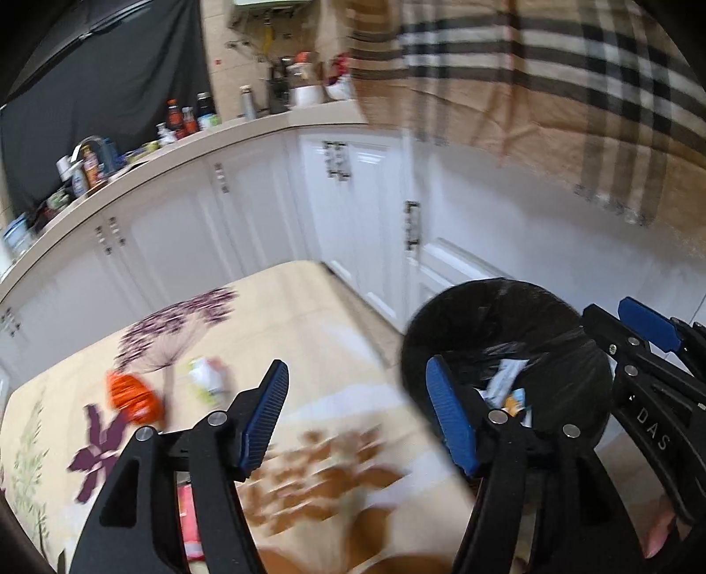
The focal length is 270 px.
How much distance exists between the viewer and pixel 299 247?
1.149m

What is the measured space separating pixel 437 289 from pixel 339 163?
0.438 meters

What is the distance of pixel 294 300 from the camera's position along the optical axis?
0.819 feet

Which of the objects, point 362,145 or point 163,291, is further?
point 163,291

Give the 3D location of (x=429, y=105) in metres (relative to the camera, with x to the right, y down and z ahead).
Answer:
(0.106, -0.280, 0.316)

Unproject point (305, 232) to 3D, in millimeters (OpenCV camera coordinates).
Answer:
(-221, -275, 1122)

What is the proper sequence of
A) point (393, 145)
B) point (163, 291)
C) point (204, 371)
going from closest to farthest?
1. point (204, 371)
2. point (393, 145)
3. point (163, 291)

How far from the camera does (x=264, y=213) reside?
38.40 inches

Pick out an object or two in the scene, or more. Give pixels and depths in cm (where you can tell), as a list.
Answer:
- orange wrapper [133, 398]
- white-green packet [208, 375]: 17.2 cm
- flowered tablecloth [274, 318]: 23.5 cm
- pink wrapper [190, 521]

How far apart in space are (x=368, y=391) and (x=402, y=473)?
60 mm

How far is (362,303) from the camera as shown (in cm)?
110.0

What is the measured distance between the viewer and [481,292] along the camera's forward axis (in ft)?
1.148

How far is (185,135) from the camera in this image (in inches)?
40.33

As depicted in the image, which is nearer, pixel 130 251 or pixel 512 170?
pixel 512 170

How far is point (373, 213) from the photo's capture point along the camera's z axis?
0.691 meters

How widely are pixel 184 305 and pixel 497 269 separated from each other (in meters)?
0.478

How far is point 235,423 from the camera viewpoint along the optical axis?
0.075m

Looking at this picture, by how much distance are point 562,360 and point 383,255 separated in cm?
55.1
